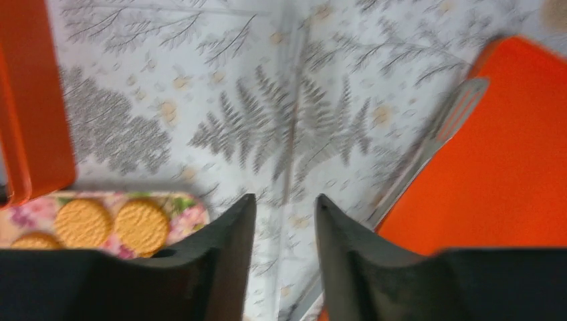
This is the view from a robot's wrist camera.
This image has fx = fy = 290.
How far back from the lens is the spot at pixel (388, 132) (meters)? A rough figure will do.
about 0.25 meters
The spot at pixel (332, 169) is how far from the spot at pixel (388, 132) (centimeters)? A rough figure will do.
about 6 centimeters
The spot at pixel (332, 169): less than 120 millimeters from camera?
nope
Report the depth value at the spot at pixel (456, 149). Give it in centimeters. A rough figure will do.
about 25 centimeters
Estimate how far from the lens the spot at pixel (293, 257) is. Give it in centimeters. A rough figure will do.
about 28 centimeters
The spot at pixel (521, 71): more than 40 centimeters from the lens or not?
nope
